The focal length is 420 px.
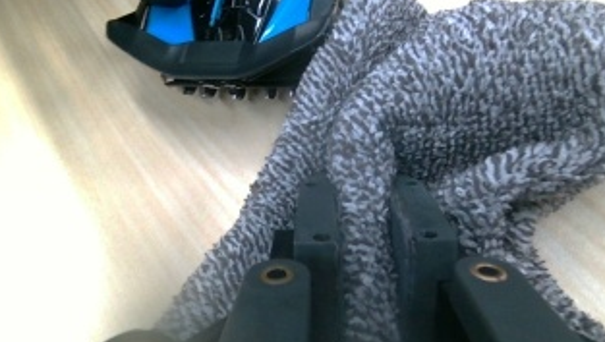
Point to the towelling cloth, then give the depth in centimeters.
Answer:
(511,97), 8.2 centimeters

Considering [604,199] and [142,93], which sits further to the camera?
[142,93]

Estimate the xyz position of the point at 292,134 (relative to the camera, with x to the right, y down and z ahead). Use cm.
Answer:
(-0.2, -0.8, 9.4)

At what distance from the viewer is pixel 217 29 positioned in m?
0.13

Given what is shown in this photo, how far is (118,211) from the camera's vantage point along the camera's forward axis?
0.467 ft

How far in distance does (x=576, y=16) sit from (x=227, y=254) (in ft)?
0.28

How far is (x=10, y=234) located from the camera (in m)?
0.15

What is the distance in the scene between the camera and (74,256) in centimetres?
13.8

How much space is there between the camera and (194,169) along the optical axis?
144 mm

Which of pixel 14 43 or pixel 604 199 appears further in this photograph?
pixel 14 43

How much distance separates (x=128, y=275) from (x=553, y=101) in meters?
0.12

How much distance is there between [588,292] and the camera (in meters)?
0.11

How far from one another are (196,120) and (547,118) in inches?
4.40

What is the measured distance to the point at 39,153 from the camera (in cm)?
15.8

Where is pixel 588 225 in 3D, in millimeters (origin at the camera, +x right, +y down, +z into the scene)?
(82, 15, 115)

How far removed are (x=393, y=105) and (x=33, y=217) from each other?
0.428ft

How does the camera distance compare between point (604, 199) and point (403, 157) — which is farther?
point (604, 199)

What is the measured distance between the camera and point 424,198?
0.255ft
